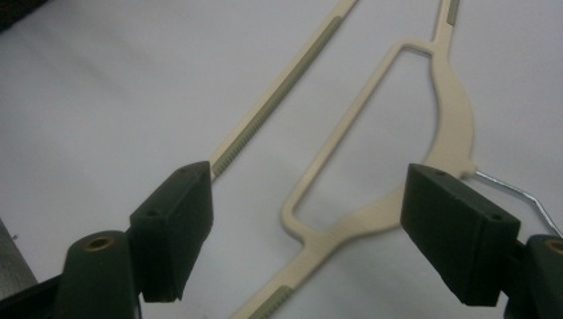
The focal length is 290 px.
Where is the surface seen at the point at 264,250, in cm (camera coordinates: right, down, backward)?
(-0.8, 4.8, -15.1)

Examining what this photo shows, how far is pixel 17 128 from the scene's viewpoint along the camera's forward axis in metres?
0.22

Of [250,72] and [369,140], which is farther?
[250,72]

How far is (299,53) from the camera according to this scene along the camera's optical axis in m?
0.21

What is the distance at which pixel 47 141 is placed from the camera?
0.21 m

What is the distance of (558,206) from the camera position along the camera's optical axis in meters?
0.14

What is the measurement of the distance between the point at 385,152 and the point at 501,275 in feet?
0.34

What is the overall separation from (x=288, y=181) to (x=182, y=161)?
7.1 centimetres

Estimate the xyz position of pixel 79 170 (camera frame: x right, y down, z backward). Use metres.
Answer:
(-0.137, 0.008, -0.194)

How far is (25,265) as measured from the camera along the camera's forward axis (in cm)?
16.9

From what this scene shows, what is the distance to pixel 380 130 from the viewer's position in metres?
0.17

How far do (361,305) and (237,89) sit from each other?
154 mm

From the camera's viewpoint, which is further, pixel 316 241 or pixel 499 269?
pixel 316 241

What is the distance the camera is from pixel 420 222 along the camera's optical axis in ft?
0.29

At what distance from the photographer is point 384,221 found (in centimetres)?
14.7

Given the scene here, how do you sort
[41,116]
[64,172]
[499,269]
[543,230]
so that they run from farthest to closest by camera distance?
1. [41,116]
2. [64,172]
3. [543,230]
4. [499,269]

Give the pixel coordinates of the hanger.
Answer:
(450,125)

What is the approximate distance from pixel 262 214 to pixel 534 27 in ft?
0.71
